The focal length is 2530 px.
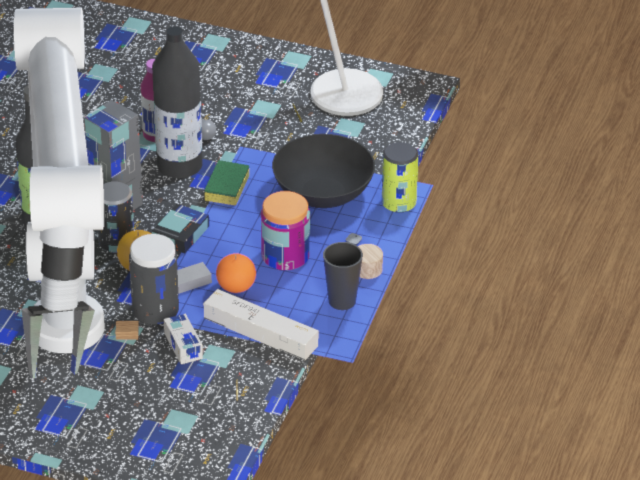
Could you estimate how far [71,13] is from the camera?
164.68 inches

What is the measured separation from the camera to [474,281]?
18.629 feet

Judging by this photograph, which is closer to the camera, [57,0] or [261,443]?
[261,443]

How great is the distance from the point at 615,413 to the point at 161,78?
4.350 feet

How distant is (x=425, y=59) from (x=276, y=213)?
1867 mm

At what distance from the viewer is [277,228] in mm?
4535

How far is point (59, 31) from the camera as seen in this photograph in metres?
4.164

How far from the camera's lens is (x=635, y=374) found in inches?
214.43

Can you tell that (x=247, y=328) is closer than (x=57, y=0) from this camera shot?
Yes

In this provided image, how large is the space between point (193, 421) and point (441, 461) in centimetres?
106.0

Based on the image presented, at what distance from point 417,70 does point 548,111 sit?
3.755ft

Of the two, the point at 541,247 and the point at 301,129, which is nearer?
the point at 301,129

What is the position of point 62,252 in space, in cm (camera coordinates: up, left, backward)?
(-2.0, 40.7, -399.2)

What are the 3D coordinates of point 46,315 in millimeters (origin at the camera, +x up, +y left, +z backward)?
(-132, 479, -4428)

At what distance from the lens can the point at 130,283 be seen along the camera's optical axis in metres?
4.469

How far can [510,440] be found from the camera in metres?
5.290

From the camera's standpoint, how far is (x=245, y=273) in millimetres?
4516

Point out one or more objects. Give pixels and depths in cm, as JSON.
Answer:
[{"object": "box", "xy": [261, 324], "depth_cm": 443.5}]
